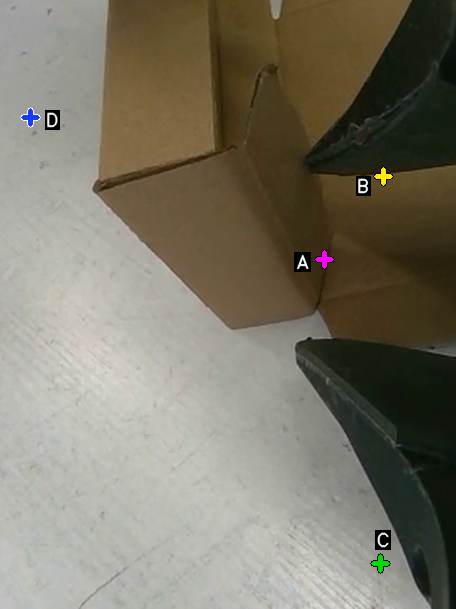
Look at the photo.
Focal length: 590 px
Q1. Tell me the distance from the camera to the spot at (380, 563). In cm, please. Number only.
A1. 14.7

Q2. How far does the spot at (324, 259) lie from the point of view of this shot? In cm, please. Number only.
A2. 16.6

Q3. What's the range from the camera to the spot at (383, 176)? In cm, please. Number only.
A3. 17.6

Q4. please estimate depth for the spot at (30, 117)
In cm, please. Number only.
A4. 23.5

